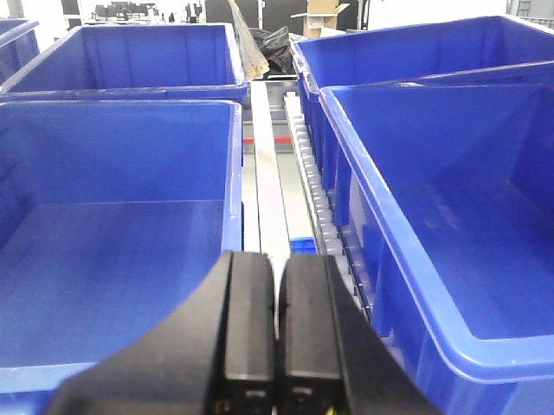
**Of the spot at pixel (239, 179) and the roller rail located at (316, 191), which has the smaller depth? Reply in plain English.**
The spot at pixel (239, 179) is nearer the lens.

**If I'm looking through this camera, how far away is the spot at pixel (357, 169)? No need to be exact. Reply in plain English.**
It's 421 mm away.

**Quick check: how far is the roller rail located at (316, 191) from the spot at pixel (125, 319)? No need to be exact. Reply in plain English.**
The distance is about 361 mm.

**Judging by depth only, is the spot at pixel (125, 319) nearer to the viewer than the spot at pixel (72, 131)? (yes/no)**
Yes.

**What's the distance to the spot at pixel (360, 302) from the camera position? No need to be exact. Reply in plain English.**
Depth: 484 mm.

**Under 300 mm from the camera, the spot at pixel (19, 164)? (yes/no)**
No.

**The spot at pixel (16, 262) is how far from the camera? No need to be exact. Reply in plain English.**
It's roughly 526 mm from the lens.

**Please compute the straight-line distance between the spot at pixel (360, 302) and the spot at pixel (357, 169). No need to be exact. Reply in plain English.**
I get 162 mm.

